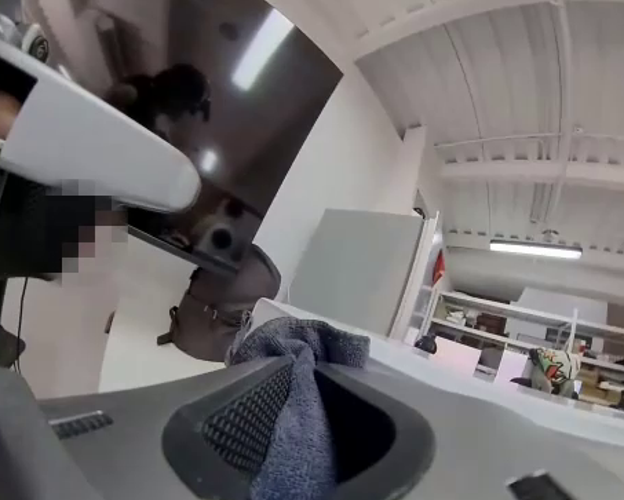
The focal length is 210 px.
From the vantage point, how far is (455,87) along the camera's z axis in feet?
4.090

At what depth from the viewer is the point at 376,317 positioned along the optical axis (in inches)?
28.31

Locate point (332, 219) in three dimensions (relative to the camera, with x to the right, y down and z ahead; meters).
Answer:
(0.103, -0.151, 1.023)

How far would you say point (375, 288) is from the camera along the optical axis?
0.768m

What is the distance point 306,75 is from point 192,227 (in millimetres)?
505

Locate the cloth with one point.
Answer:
(287, 451)

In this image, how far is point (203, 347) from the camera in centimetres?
48.4

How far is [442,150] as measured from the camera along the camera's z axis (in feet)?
6.195

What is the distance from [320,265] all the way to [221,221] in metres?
0.609

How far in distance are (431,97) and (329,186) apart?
4.498 ft

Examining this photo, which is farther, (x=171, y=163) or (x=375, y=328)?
(x=375, y=328)

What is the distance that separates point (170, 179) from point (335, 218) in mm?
971

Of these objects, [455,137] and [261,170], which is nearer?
[261,170]

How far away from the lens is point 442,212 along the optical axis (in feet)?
7.017

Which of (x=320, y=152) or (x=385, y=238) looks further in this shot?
(x=320, y=152)

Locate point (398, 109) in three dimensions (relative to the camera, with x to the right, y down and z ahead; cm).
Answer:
(83.7, -134.5, 169.4)

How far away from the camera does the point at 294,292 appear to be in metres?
0.961

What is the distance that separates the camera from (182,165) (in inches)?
2.95
